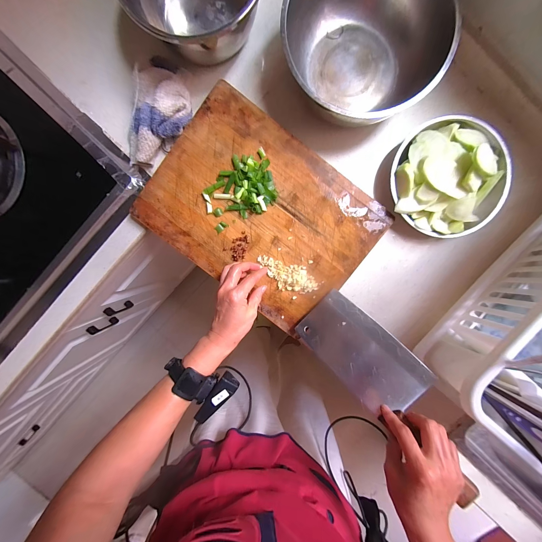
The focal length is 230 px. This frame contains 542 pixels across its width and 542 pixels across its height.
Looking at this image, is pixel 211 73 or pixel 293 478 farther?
pixel 211 73

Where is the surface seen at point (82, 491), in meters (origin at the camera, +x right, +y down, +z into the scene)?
(-0.191, 0.224, 0.238)

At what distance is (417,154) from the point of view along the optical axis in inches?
14.29

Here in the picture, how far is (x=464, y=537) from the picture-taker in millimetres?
1348

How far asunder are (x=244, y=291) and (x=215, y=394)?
0.15 m

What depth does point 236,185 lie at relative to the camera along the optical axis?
1.306ft

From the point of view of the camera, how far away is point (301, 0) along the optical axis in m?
0.34

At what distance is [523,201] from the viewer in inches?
16.74

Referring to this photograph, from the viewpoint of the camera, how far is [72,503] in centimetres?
22.9

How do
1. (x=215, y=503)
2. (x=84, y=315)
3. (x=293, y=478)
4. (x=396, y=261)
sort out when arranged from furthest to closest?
(x=84, y=315) → (x=396, y=261) → (x=293, y=478) → (x=215, y=503)

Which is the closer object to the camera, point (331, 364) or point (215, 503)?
point (215, 503)

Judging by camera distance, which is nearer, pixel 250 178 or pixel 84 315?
pixel 250 178

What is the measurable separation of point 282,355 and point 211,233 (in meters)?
0.81

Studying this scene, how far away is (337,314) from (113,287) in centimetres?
50.5

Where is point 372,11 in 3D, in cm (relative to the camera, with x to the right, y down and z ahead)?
(14.8, -37.8, 34.2)

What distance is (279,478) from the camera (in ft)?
1.07

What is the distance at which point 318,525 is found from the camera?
257mm

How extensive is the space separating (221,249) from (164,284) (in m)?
0.59

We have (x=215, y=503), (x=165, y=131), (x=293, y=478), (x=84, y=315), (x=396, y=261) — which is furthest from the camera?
(x=84, y=315)

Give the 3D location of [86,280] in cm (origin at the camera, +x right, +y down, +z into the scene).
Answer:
(-34.8, 1.8, 44.2)

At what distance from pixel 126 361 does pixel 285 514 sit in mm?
1317

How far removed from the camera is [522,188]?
0.42 m

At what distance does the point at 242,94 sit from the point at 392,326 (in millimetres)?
482
